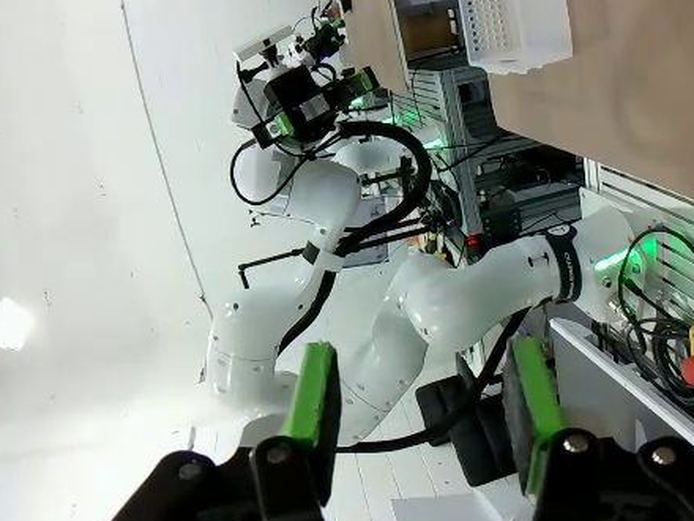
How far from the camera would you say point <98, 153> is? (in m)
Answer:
That's 4.25 metres.
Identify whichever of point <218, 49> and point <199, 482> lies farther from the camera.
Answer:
Point <218, 49>, by depth.
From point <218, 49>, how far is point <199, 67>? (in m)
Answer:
That's roughly 0.20 metres.
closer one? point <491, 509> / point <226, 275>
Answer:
I'd say point <491, 509>.
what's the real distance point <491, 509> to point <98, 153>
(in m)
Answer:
They're about 4.04 metres apart.
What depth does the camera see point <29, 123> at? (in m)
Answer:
I'd say 4.04 metres.
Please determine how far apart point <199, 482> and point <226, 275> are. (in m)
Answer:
I'd say 4.75 metres.
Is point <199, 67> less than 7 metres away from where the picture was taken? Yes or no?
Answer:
yes
